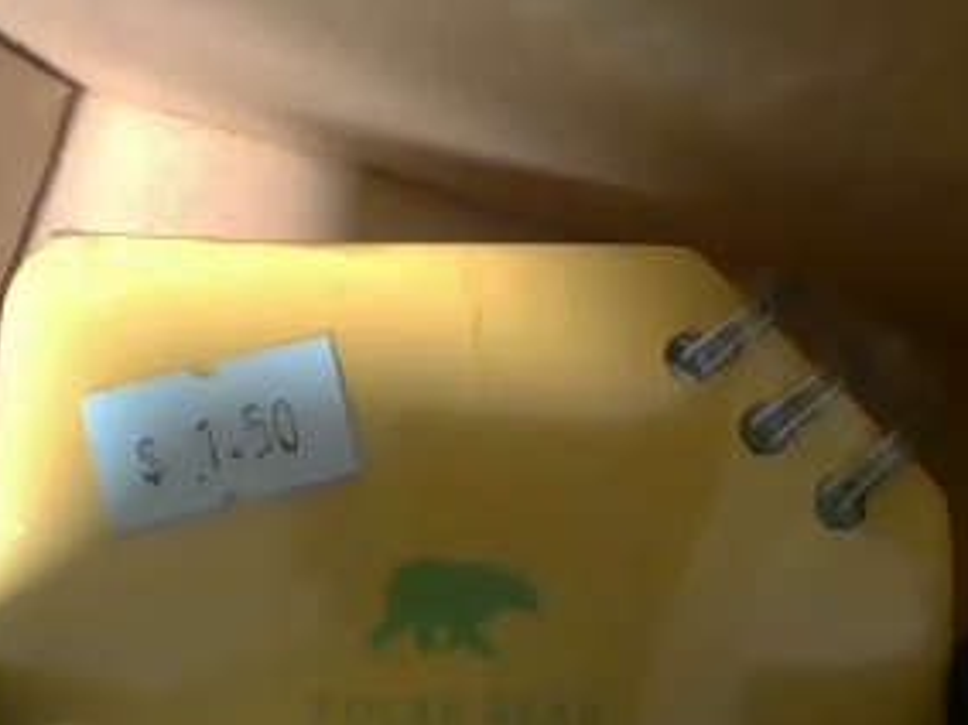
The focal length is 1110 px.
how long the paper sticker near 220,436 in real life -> It measures roughly 2.0 cm.
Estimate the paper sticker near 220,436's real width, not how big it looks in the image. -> About 1.0 cm, judging by the image.
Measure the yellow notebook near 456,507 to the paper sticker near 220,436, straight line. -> Best guess: 1.9 cm.
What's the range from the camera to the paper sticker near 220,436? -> It's 8.8 cm away.
